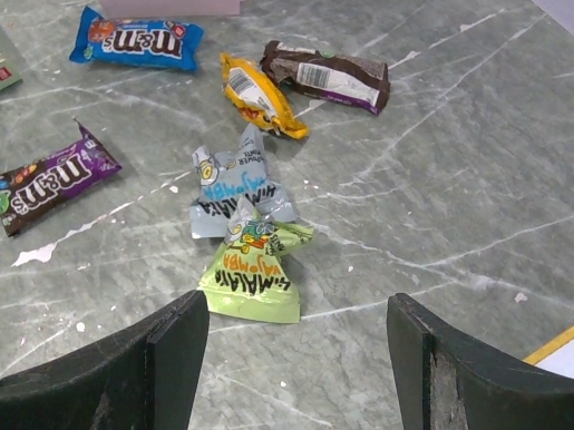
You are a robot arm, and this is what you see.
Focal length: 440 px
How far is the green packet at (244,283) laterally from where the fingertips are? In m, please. 0.053 m left
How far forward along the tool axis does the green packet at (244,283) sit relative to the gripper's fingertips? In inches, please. 4.7 in
